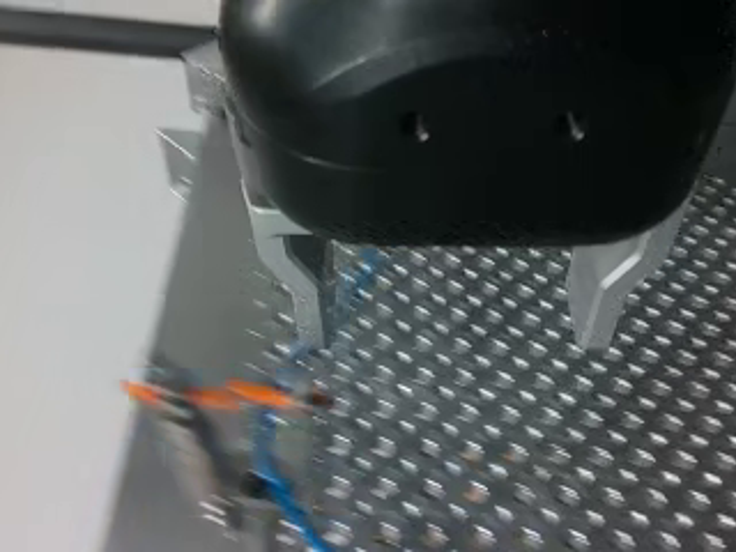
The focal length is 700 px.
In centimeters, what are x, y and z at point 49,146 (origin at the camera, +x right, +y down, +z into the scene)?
(-20.7, -8.5, 47.2)

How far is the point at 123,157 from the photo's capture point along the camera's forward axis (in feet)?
1.54

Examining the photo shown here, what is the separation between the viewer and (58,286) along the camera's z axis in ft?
1.26

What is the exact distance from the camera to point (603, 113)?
0.246ft

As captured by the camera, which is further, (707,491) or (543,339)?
(543,339)

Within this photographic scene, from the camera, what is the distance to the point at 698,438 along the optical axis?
327mm

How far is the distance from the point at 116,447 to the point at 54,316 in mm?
91

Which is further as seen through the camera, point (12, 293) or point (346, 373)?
point (12, 293)

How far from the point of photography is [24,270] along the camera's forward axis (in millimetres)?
391

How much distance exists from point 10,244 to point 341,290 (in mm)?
189

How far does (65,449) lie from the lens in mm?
315

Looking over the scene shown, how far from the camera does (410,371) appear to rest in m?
0.34

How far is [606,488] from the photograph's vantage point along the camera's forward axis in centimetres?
30.7

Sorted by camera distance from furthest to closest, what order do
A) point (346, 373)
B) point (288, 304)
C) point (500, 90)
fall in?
1. point (288, 304)
2. point (346, 373)
3. point (500, 90)

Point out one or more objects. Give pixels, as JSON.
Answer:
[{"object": "orange clip", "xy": [219, 399]}]

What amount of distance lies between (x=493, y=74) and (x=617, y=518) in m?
0.28

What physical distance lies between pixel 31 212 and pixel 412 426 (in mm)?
264

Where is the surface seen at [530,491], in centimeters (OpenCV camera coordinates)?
(7.2, 9.5, 30.4)
